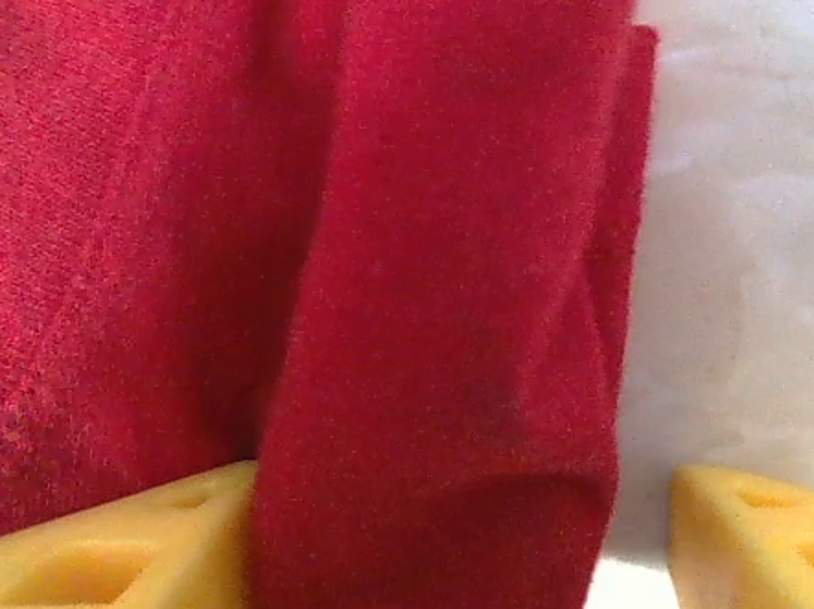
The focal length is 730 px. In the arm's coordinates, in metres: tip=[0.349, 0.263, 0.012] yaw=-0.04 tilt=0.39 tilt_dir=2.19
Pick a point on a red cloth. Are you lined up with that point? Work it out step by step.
Red cloth: pixel (267, 63)
Spot straight below the gripper: (474, 496)
Gap right in the picture ≈ -0.023 m
Gap up in the picture ≈ 0.054 m
Picture right, in the arm's axes = (cos(yaw), sin(yaw)) = (cos(-0.04), sin(-0.04)) = (0.999, -0.040)
Picture up, in the arm's axes = (-sin(yaw), cos(yaw)) = (0.040, 0.999)
Move = gap right × picture right + gap up × picture up = -0.023 × (0.999, -0.040) + 0.054 × (0.040, 0.999) = (-0.021, 0.055) m
Goal = tip + move = (0.349, 0.263) + (-0.021, 0.055) = (0.328, 0.318) m
Length of the move = √((-0.021)² + 0.055²) = 0.059 m
Lined up (within 0.02 m)? 0.059 ≥ 0.02, so no
